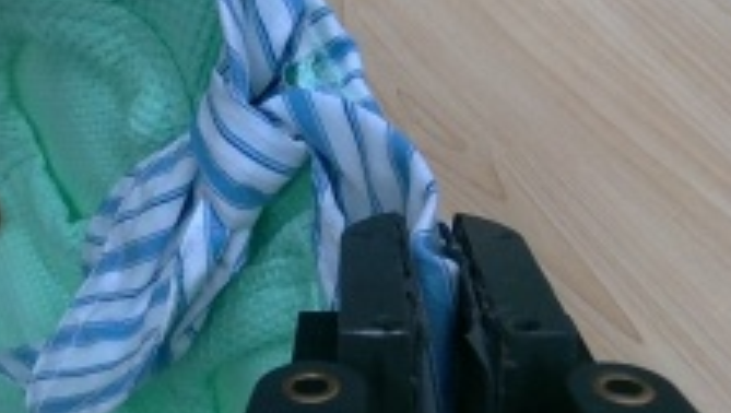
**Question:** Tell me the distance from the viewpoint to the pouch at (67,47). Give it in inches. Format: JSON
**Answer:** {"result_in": 5.3}

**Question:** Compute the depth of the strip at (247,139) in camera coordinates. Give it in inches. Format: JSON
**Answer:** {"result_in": 3.9}

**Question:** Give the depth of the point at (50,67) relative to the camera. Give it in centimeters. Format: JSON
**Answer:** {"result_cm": 14.1}

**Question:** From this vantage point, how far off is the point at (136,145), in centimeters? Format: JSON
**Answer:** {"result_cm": 13.6}

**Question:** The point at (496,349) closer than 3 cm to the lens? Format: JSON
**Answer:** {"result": false}

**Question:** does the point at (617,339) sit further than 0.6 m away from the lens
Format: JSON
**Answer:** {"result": false}

